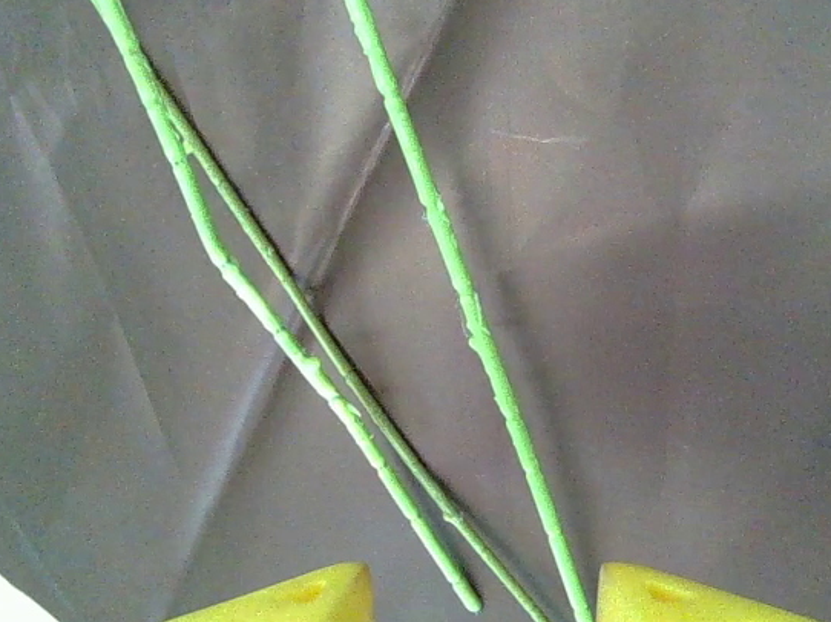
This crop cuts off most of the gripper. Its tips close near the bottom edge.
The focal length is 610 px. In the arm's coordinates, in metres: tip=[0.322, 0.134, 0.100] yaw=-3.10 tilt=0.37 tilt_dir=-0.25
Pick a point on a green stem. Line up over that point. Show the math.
Green stem: pixel (483, 343)
Going straight down, the gripper lands at: (594, 388)
Error right in the picture ~ -0.031 m
Error up in the picture ~ 0.012 m
Picture right, in the arm's axes = (cos(yaw), sin(yaw)) = (cos(-3.10), sin(-3.10)) = (-0.999, -0.042)
Picture up, in the arm's axes = (-sin(yaw), cos(yaw)) = (0.042, -0.999)
Move = error right * picture right + error up * picture up = -0.031 * (-0.999, -0.042) + 0.012 * (0.042, -0.999) = (0.031, -0.011) m
Goal = tip + move = (0.322, 0.134) + (0.031, -0.011) = (0.353, 0.123) m
Length of the move = sqrt(0.031**2 + (-0.011)**2) = 0.033 m
Lined up before moving (within 0.02 m)? 0.033 >= 0.02, so no
